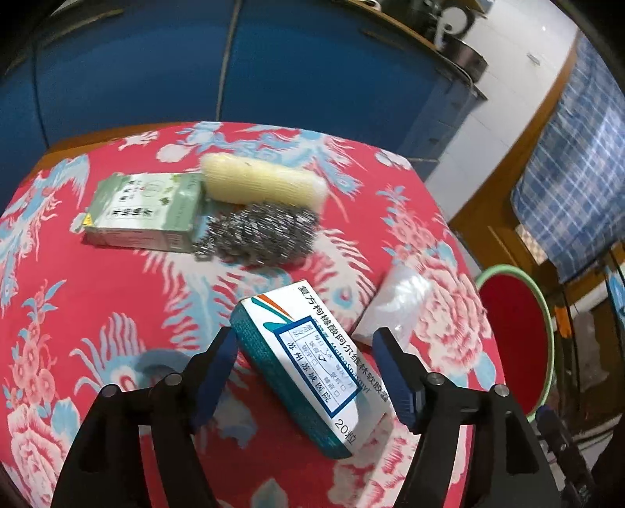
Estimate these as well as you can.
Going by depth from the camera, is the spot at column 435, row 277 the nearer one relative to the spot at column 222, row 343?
No.
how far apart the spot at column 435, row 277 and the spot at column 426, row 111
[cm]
90.1 centimeters.
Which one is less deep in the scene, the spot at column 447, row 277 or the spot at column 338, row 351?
The spot at column 338, row 351.
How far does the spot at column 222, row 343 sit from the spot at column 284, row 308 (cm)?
3.6 centimeters.
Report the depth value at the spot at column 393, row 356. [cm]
9.0 centimeters.
